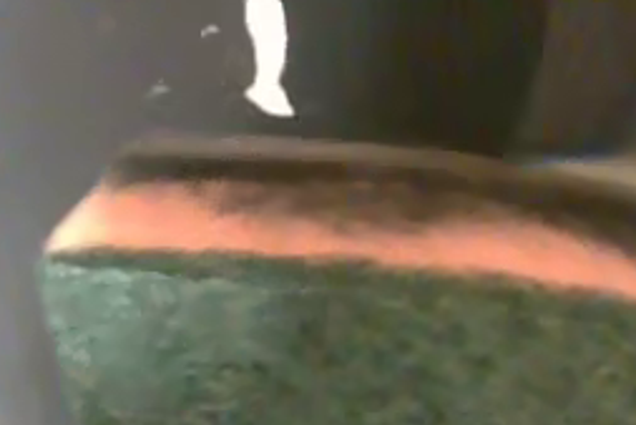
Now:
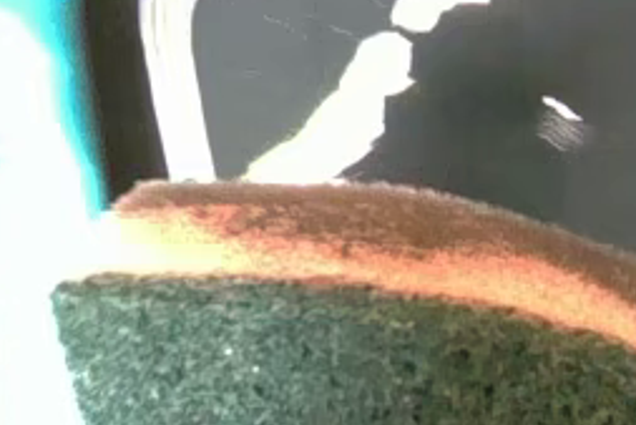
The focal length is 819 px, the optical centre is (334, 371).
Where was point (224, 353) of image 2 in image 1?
moved
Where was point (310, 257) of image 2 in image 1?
moved
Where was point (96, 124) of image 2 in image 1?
out of view
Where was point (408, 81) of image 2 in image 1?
out of view
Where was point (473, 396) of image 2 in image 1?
moved
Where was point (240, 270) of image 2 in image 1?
moved
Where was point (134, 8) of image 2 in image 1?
out of view
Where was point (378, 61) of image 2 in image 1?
out of view
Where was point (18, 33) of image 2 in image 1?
out of view
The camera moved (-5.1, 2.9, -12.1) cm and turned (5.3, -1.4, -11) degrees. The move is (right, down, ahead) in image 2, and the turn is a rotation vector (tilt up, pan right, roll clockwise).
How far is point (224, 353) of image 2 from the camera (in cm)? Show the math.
Same point in image 1: it moved, so can't triangulate
Depth ≈ 6.7 cm
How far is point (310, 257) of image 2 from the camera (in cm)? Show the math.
Same point in image 1: it moved, so can't triangulate
Depth ≈ 6.8 cm
